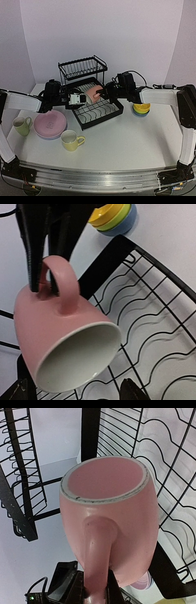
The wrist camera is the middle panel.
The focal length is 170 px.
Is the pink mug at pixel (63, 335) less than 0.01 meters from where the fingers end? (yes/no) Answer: no
